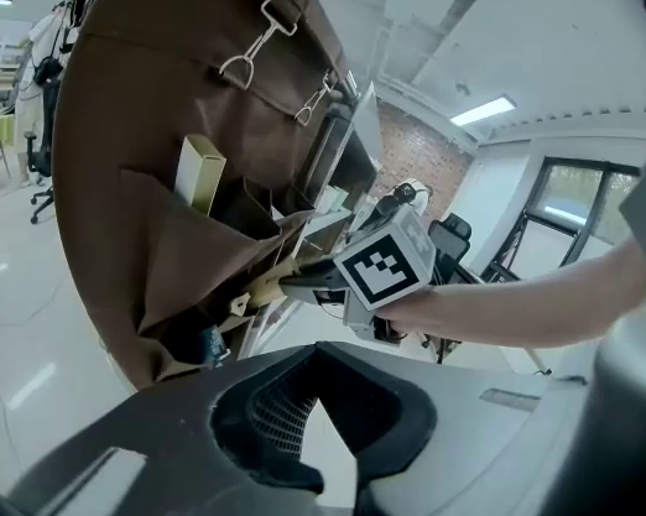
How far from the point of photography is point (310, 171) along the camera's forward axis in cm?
28.5

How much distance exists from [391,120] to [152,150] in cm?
357.0

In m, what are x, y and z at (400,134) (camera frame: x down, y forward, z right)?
(-2.047, 2.663, 1.338)

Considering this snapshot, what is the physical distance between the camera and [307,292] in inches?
8.88

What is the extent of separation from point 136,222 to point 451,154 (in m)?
4.00

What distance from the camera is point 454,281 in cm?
175.7

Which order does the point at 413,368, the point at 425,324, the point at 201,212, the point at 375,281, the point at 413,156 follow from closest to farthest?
the point at 413,368
the point at 201,212
the point at 375,281
the point at 425,324
the point at 413,156

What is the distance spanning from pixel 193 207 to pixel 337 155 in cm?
24.2

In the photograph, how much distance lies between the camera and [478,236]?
2320 millimetres

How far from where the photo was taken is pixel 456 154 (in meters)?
2.71

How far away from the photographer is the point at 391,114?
2536mm

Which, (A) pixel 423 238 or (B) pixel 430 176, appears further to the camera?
(B) pixel 430 176

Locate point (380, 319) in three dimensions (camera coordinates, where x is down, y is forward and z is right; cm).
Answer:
(7.2, 21.1, 6.7)

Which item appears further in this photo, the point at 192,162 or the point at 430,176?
the point at 430,176

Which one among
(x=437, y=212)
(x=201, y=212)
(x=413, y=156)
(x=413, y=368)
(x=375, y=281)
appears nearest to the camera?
(x=413, y=368)

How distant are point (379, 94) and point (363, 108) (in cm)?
335.9

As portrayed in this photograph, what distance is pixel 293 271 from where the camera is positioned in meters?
0.26

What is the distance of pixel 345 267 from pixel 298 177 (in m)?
0.18

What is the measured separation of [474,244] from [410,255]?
3.07 metres

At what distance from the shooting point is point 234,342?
458 millimetres

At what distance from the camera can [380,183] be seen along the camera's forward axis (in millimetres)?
3016

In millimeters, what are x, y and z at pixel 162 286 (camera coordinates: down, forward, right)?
(25, 120, -128)

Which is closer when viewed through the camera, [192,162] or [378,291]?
[192,162]
